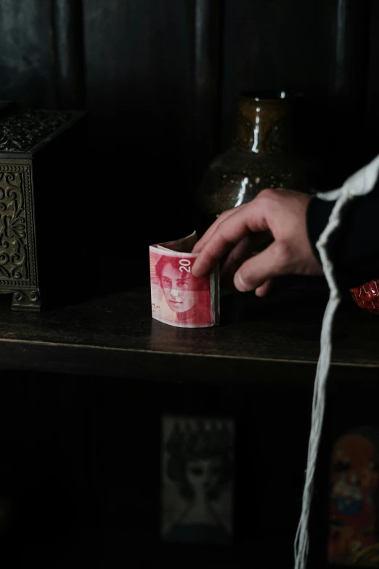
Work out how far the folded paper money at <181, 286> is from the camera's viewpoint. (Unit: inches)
~33.2 inches.
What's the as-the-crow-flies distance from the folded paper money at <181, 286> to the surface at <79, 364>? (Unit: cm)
~10.2 centimeters.
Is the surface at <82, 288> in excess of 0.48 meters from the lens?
Yes.
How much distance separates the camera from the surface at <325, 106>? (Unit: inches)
~39.8 inches.
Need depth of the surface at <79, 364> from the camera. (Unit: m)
~0.827 meters.
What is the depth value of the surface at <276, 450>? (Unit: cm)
~113.3 centimeters.
